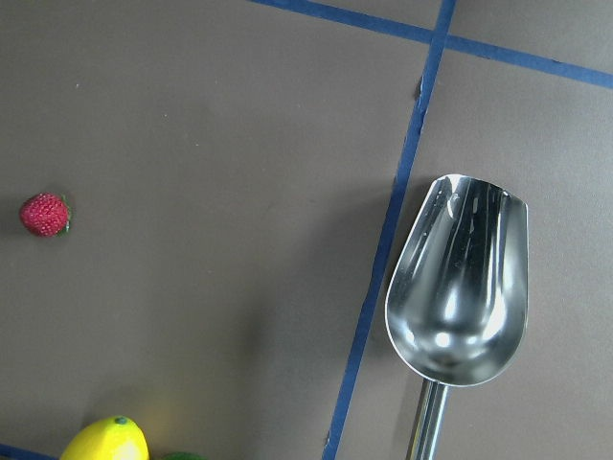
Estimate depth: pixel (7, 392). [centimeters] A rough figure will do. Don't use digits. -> thirty-six centimetres
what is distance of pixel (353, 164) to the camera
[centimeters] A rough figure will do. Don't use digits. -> thirty-three centimetres
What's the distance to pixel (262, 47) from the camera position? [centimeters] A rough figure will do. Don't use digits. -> thirty-three centimetres
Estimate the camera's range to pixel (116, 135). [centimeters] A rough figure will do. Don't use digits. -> thirty-four centimetres
